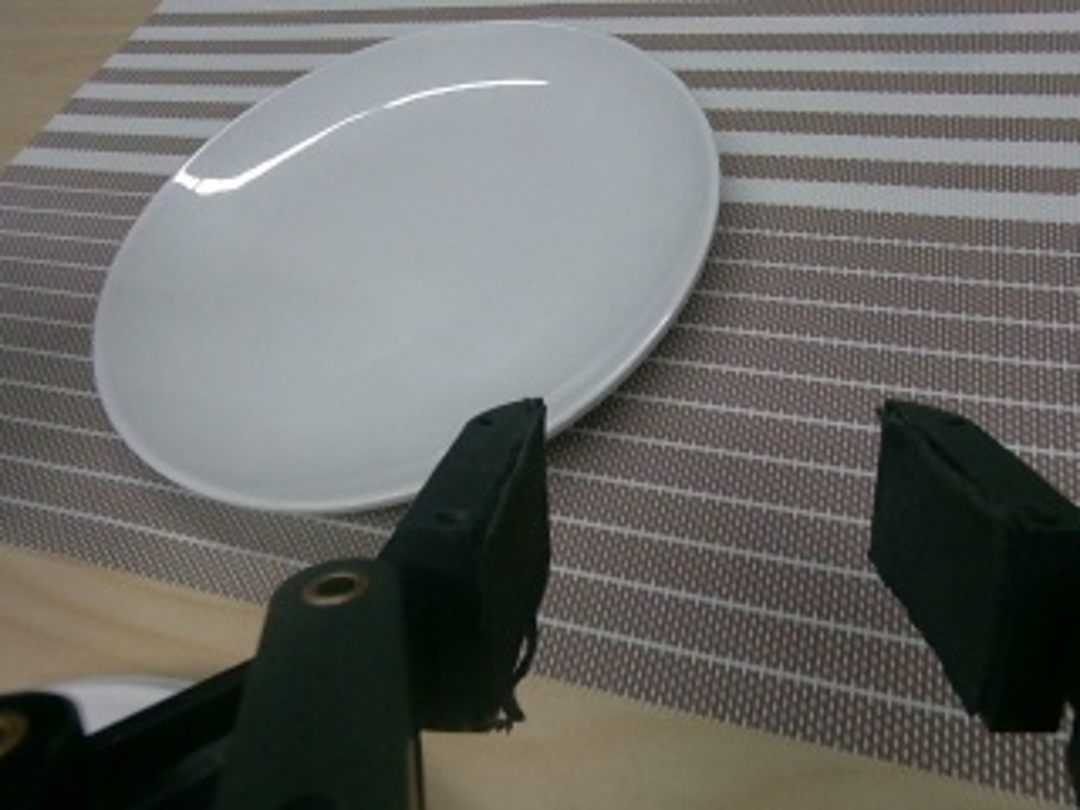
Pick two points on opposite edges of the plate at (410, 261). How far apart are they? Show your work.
Actual size ≈ 19.5 cm
Edge pixels: (101, 401), (708, 128)
Size in pixels = √((708 − 101)² + (401 − 128)²) = 666 px
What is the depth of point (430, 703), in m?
0.072
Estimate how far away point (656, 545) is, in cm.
17.9
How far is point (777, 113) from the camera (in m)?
0.254
